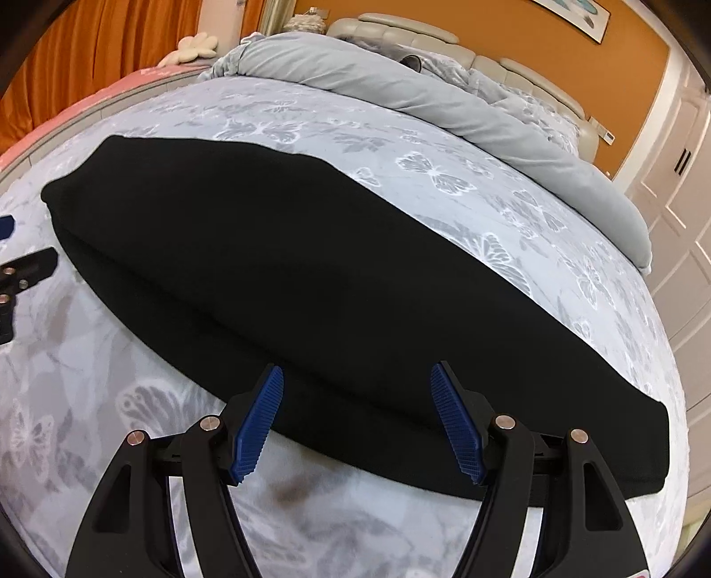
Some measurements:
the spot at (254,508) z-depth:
4 in.
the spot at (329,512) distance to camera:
4 in.
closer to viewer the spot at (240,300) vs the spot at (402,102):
The spot at (240,300).
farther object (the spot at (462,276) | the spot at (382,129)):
The spot at (382,129).
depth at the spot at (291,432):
5 in.
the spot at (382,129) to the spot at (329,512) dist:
24 in.
